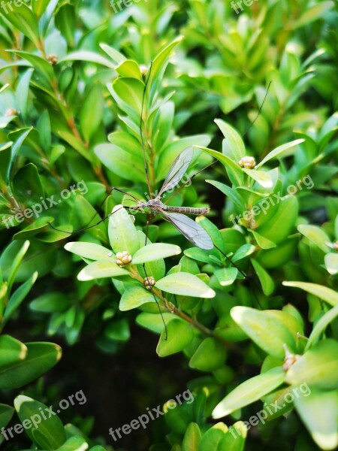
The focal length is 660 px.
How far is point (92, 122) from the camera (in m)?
0.179
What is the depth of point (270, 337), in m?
0.132
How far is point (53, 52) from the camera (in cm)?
17.9
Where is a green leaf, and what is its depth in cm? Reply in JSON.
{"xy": [249, 391], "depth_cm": 12.7}
